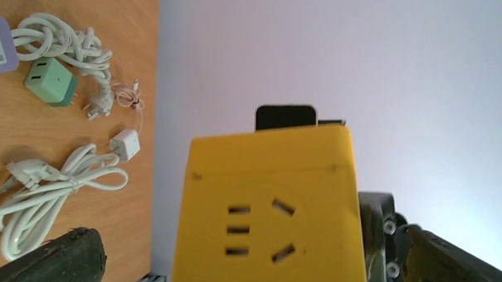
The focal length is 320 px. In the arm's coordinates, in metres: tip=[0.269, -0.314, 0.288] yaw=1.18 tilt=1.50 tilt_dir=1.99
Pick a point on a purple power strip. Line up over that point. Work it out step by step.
Purple power strip: at (3, 61)
Going straight down, the gripper lands at: (251, 247)
Offset right in the image ≈ 0.119 m, after correcting for the viewing angle (in raw pixels, the point is left of the landing spot)
Offset up in the image ≈ 0.156 m
Image right, in the arm's axes = (cos(yaw), sin(yaw)) = (cos(1.18), sin(1.18)) = (0.381, 0.925)
Image up, in the arm's axes = (-sin(yaw), cos(yaw)) = (-0.925, 0.381)
Move = offset right × image right + offset up × image up = 0.119 × (0.381, 0.925) + 0.156 × (-0.925, 0.381) = (-0.099, 0.170) m
Goal = tip + move = (0.269, -0.314) + (-0.099, 0.170) = (0.170, -0.144) m
Distance to move = √((-0.099)² + 0.170²) = 0.197 m
Lined up to begin with (within 0.02 m)? 0.197 ≥ 0.02, so no
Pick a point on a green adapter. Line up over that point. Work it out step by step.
Green adapter: at (49, 80)
Going straight down, the gripper lands at: (251, 247)
Offset right in the image ≈ 0.178 m, after correcting for the viewing angle (in raw pixels, the point is left of the landing spot)
Offset up in the image ≈ 0.171 m
Image right, in the arm's axes = (cos(yaw), sin(yaw)) = (cos(1.18), sin(1.18)) = (0.381, 0.925)
Image up, in the arm's axes = (-sin(yaw), cos(yaw)) = (-0.925, 0.381)
Move = offset right × image right + offset up × image up = 0.178 × (0.381, 0.925) + 0.171 × (-0.925, 0.381) = (-0.090, 0.230) m
Goal = tip + move = (0.269, -0.314) + (-0.090, 0.230) = (0.179, -0.084) m
Distance to move = √((-0.090)² + 0.230²) = 0.247 m
Lined up to begin with (within 0.02 m)? 0.247 ≥ 0.02, so no
